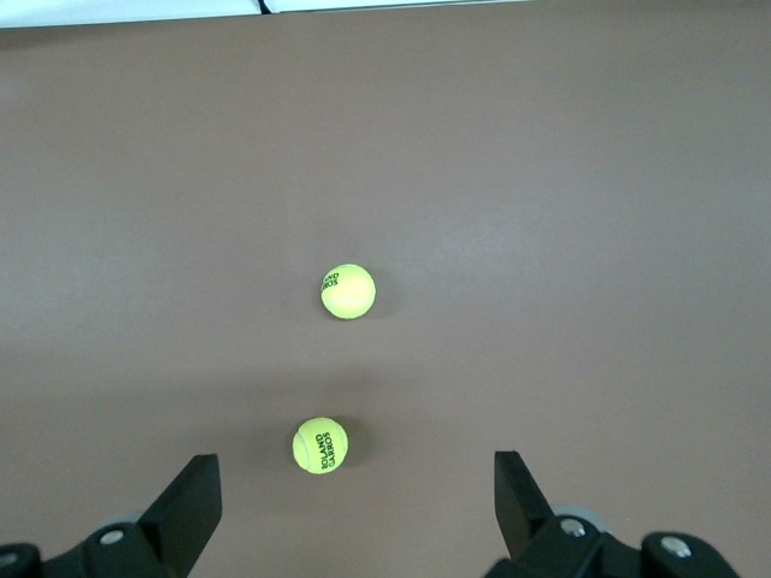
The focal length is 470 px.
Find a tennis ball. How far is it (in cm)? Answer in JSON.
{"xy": [319, 446], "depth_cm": 55.5}
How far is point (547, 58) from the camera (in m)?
0.621
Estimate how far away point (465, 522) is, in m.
0.611
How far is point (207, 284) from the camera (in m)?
0.625
